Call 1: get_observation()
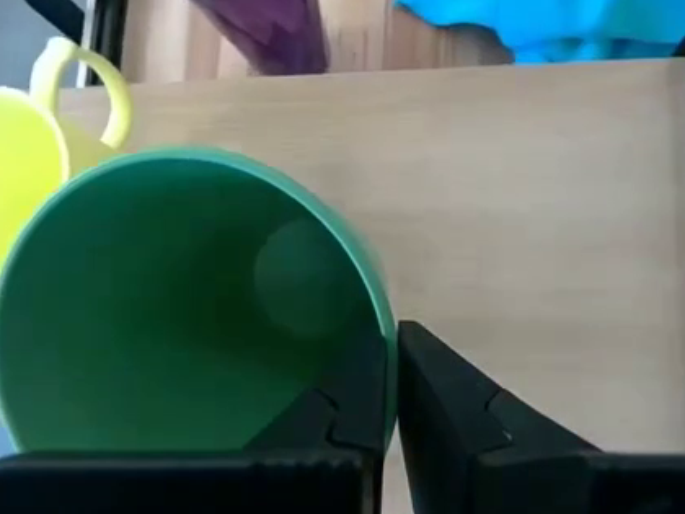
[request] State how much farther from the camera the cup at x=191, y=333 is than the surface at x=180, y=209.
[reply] 23 millimeters.
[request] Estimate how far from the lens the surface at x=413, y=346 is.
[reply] 91 millimeters.
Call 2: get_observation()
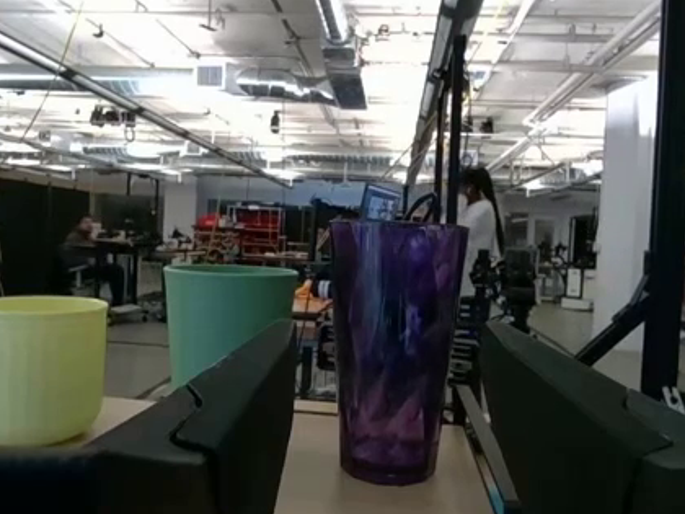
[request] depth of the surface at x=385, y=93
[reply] 5380 millimeters.
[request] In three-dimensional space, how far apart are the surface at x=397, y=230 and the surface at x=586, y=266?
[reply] 5271 millimeters.
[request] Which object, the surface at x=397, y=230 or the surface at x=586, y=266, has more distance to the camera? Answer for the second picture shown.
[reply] The surface at x=586, y=266.
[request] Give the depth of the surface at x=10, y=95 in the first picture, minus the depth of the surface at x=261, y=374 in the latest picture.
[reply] 140 millimeters.
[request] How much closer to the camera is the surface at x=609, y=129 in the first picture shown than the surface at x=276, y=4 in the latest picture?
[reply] 4010 millimeters.
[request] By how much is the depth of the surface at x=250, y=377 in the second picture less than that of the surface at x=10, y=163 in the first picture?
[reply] 170 millimeters.
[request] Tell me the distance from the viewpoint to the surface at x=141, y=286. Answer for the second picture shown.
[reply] 5408 millimeters.
